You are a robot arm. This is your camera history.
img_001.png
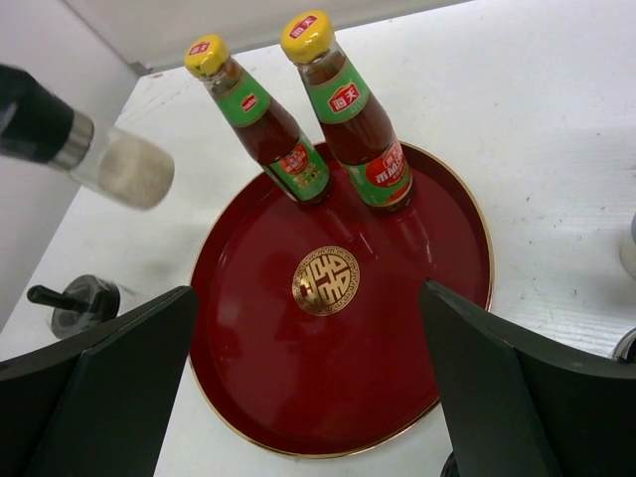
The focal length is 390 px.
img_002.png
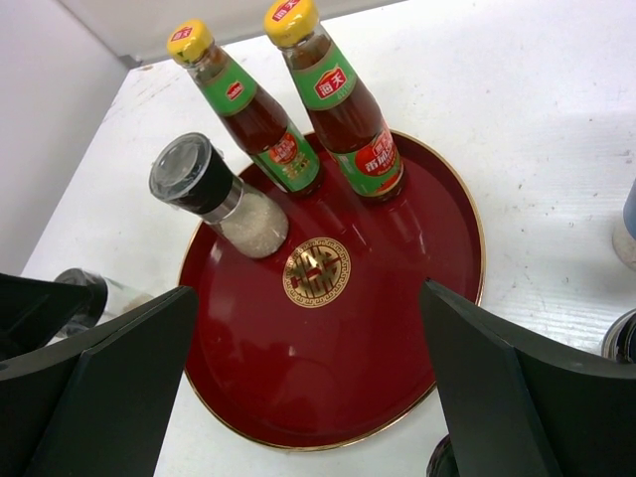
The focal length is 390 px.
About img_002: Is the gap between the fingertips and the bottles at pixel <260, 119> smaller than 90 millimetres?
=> no
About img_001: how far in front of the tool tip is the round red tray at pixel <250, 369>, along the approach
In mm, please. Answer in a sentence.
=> Along the tool axis, the round red tray at pixel <250, 369> sits beyond the tool tip by 65 millimetres.
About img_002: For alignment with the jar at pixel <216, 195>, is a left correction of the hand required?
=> yes
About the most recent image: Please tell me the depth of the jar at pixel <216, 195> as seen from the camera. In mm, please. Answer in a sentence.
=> The jar at pixel <216, 195> has a depth from the camera of 319 millimetres.
